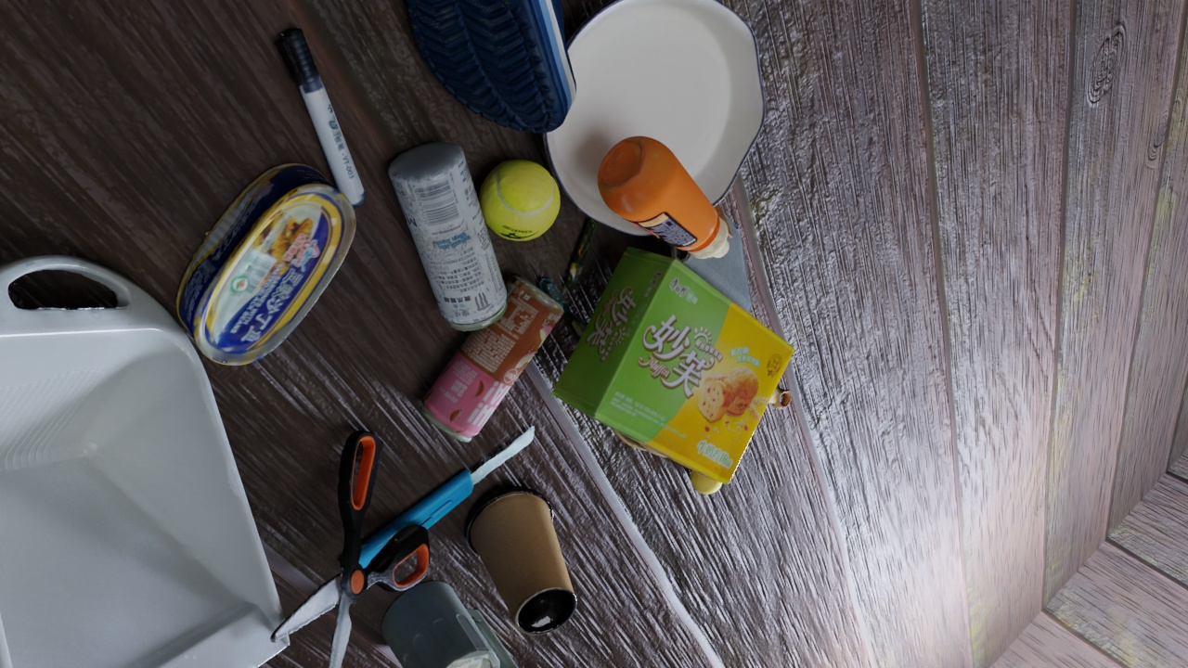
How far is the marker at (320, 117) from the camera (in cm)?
59.5
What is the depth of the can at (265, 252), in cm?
59.9
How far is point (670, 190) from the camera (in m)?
0.678
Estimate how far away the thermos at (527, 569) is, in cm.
84.2
